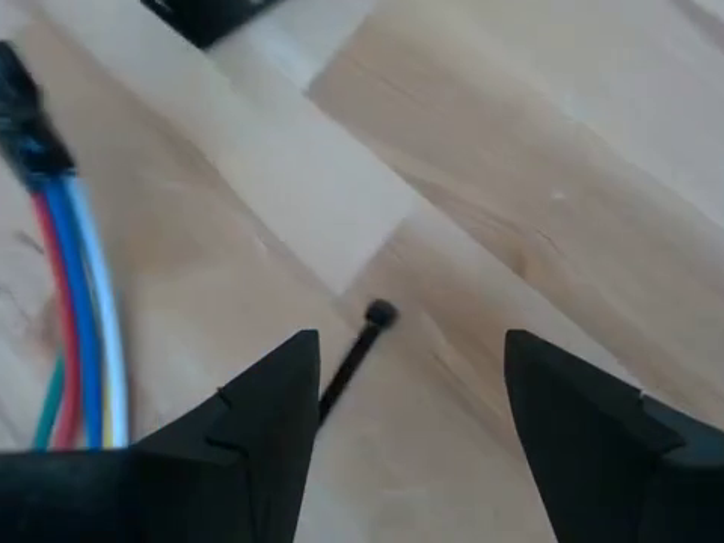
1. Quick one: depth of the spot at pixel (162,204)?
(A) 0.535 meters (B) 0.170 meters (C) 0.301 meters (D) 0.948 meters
(B) 0.170 meters
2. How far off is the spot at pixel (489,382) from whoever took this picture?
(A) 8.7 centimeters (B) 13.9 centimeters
(B) 13.9 centimeters
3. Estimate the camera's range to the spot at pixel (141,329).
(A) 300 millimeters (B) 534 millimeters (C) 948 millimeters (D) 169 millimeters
(D) 169 millimeters
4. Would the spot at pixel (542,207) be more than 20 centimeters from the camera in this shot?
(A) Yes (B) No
(B) No
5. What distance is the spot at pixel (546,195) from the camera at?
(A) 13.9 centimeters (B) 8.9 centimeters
(A) 13.9 centimeters
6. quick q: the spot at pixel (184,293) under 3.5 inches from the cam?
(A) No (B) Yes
(A) No
